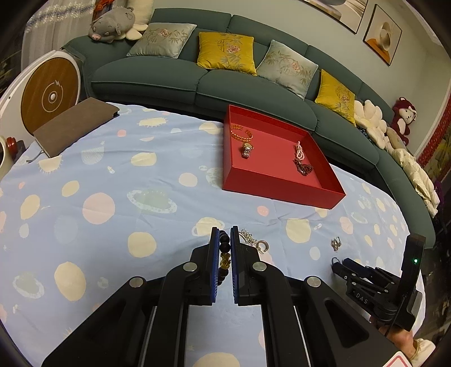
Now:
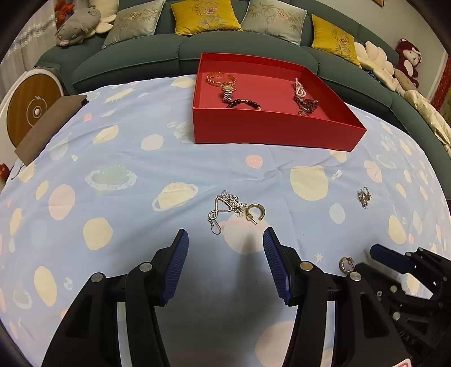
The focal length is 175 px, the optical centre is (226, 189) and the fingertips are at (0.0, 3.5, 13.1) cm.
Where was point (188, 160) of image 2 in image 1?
[217, 202]
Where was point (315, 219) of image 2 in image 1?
[299, 255]
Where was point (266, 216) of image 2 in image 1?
[268, 250]
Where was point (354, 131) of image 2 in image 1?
[335, 196]
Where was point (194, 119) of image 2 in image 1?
[223, 169]
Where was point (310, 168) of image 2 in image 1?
[300, 221]
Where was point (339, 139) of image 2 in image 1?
[323, 200]
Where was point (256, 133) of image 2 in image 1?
[266, 190]
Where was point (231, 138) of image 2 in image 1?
[248, 190]
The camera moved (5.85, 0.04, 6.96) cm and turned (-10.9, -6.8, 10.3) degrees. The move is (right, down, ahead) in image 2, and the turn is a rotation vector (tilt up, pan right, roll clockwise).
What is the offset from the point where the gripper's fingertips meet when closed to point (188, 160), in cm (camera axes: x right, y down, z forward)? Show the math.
In image 1: (217, 202)
Lens distortion: small
Corrected for the turn = (217, 202) rotated by (10.9, 6.8, -10.3) degrees = (237, 168)
Shift in x = 237 − 188 = 49 px
Pixels from centre = 237 − 226 = 11 px
Depth = (focal length × move right − pixels from centre × move ahead) / shift = (175 × 5.85 − 11 × 6.96) / 49 = (1023.75 − 76.56) / 49 = 947.19 / 49 = 19.3 cm
Right of the camera ≈ -4.3 cm
Down from the camera ≈ -3.3 cm
From the fingertips = (right, down, depth) − fingertips = (-4.3, -3.3, 19.3) − (0.0, 3.5, 13.1) = (-4.3, -6.8, 6.2) cm
Between the fingers? no
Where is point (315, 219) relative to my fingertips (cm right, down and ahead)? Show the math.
In image 1: (299, 255)
Lens distortion: too large to triangulate
Depth by eye ≈ 16.1 cm
Right of the camera ≈ 9.1 cm
Down from the camera ≈ 3.0 cm
From the fingertips = (right, down, depth) − fingertips = (9.1, 3.0, 16.1) − (0.0, 3.5, 13.1) = (9.1, -0.5, 3.0) cm
Between the fingers? no
